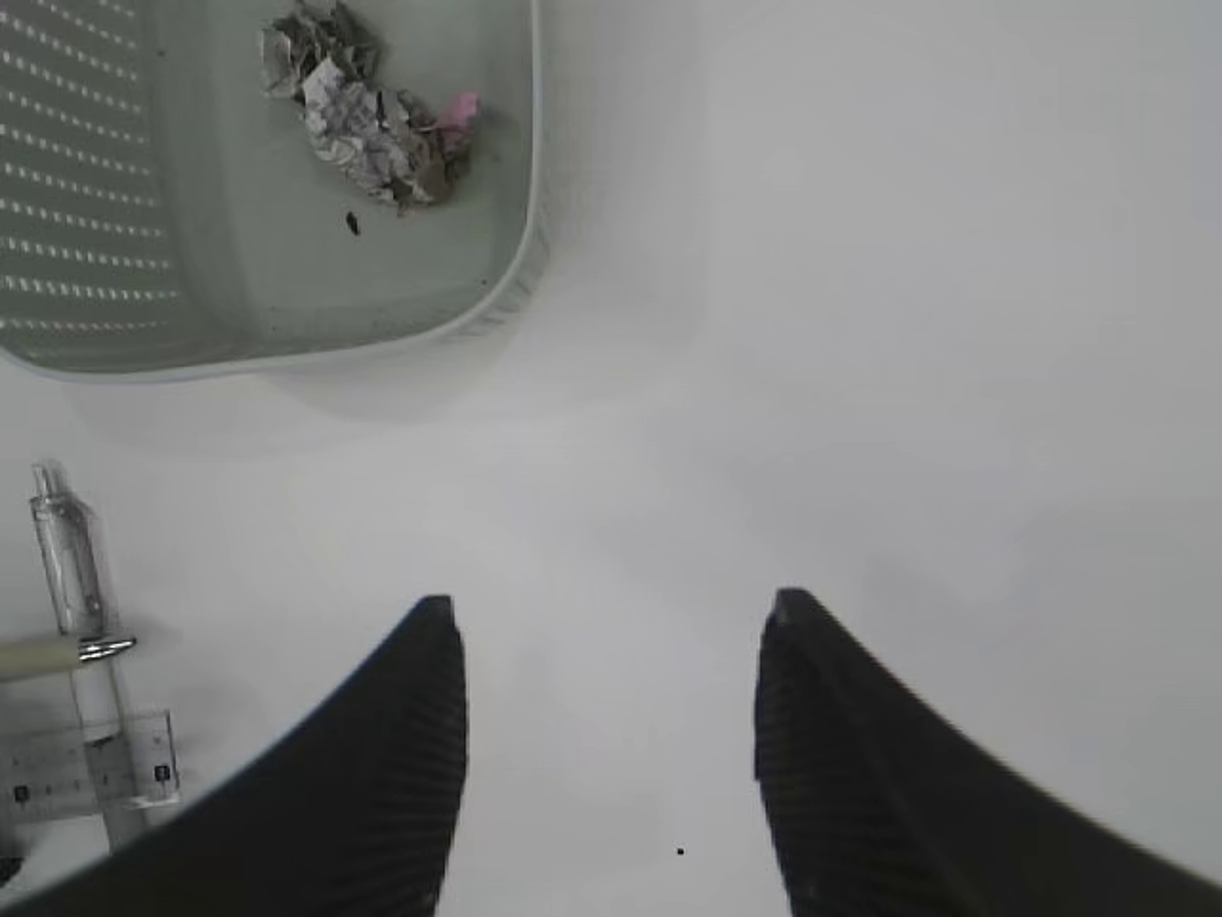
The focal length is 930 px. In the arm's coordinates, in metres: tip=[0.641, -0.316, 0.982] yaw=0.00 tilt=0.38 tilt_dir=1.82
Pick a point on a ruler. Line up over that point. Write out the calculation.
Ruler: at (79, 772)
Where the gripper would land: (651, 464)
Gap right in the picture ≈ -0.192 m
Gap up in the picture ≈ -0.103 m
Picture right, in the arm's axes = (cos(yaw), sin(yaw)) = (cos(0.00), sin(0.00)) = (1.000, 0.000)
Picture up, in the arm's axes = (-sin(yaw), cos(yaw)) = (0.000, 1.000)
Move = gap right × picture right + gap up × picture up = -0.192 × (1.000, 0.000) + (-0.103) × (0.000, 1.000) = (-0.192, -0.103) m
Goal = tip + move = (0.641, -0.316) + (-0.192, -0.103) = (0.449, -0.419) m
Distance to move = √((-0.192)² + (-0.103)²) = 0.218 m
Already lined up (within 0.02 m)? 0.218 ≥ 0.02, so no
